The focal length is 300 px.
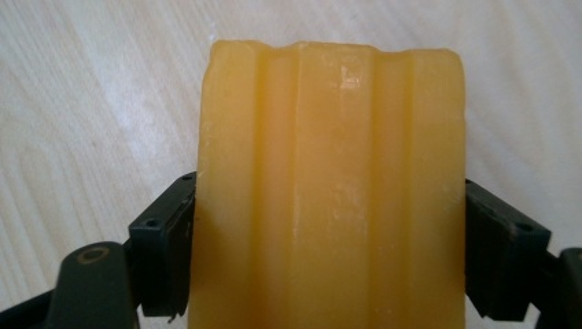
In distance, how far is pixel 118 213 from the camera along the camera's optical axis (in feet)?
0.363

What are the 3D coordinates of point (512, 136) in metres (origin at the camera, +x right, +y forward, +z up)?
(0.086, 0.114, 0.011)

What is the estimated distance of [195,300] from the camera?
0.075 metres

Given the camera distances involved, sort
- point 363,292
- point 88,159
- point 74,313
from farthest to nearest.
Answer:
1. point 88,159
2. point 363,292
3. point 74,313

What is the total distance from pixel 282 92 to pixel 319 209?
0.031 meters

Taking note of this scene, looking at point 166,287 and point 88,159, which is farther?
point 88,159

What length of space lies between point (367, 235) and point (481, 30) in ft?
0.331

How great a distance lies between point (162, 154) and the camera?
11.3 cm

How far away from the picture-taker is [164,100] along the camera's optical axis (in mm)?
115

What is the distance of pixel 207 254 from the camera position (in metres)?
0.075

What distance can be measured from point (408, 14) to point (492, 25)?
34 mm

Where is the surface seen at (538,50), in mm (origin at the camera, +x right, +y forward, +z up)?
(98, 117, 45)

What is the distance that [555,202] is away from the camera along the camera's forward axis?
0.369 ft

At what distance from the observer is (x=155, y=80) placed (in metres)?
0.115

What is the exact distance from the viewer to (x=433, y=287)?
74 mm

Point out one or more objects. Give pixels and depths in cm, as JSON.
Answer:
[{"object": "orange ridged block", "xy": [330, 185], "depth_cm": 7.3}]

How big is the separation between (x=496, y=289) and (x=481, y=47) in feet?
0.310

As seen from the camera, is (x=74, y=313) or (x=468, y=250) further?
(x=468, y=250)
